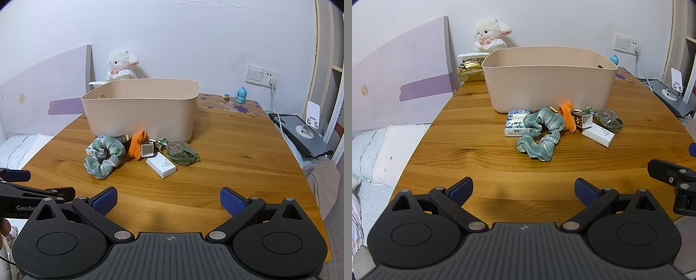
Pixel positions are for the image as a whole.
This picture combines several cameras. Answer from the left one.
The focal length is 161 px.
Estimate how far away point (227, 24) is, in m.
0.52
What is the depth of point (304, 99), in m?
0.62
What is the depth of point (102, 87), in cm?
45.3
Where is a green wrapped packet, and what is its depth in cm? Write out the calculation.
Location: (183, 152)
Edge pixels: (174, 161), (189, 145)
Apparent size = √((189 - 174)² + (161 - 145)²) = 22 px
Real size ≈ 4.8 cm
Depth = focal length × real size / apparent size = 161 × 4.8 / 22 = 35.1 cm
